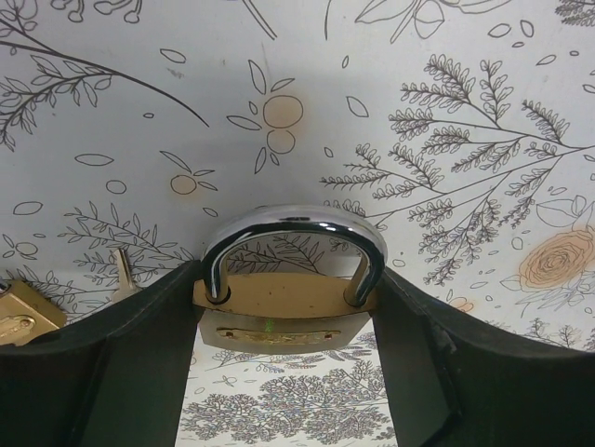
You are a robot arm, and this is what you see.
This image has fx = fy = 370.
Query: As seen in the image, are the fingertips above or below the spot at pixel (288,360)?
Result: Above
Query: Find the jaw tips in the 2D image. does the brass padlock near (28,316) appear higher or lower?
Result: Lower
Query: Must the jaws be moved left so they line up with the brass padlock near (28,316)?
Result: Yes
